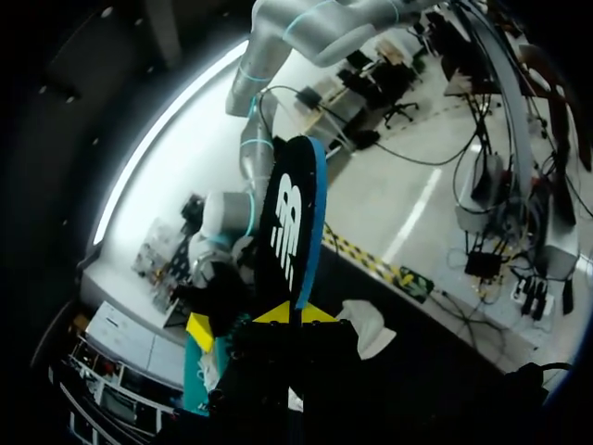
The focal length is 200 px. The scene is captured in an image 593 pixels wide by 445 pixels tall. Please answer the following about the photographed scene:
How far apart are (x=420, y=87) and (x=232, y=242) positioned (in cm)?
395.4

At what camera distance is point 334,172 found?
278.3cm

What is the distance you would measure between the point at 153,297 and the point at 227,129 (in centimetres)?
322.9

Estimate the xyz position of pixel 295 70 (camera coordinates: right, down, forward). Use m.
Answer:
(-0.038, -2.761, 2.641)

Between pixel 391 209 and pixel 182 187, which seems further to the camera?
pixel 182 187

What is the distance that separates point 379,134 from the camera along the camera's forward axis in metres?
2.389

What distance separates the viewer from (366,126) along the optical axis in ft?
9.406

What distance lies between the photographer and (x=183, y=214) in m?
2.423

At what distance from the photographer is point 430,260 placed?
1008 millimetres

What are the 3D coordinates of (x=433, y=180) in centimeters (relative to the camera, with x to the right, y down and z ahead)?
(113.6, -39.5, 131.7)

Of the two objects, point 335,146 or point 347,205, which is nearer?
point 347,205

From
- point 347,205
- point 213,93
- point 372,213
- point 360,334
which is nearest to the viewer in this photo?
point 360,334

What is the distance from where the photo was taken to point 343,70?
2176 millimetres

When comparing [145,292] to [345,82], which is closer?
[345,82]

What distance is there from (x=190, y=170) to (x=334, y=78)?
305.5 centimetres

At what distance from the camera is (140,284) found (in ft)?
8.627

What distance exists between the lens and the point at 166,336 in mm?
2446

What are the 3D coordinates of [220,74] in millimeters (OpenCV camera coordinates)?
(-1273, -2522, 2308)

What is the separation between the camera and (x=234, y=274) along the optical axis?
299 mm

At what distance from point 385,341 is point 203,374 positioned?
2.129 feet

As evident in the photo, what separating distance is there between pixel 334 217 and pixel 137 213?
3.016m

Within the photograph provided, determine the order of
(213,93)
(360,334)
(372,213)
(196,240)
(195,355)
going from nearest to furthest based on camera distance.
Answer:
(360,334), (196,240), (195,355), (372,213), (213,93)

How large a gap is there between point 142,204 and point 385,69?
4.618 meters
